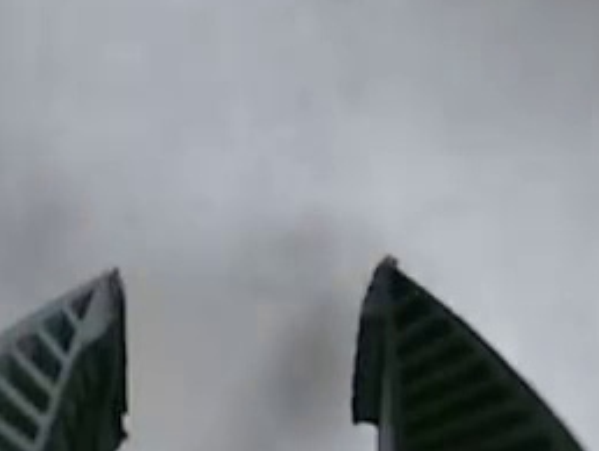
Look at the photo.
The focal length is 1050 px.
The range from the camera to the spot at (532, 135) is 165 mm.
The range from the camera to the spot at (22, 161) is 183 mm.
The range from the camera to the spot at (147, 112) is 176 mm.
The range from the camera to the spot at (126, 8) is 175 mm.
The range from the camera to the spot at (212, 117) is 173 mm.
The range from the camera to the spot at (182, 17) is 173 mm.
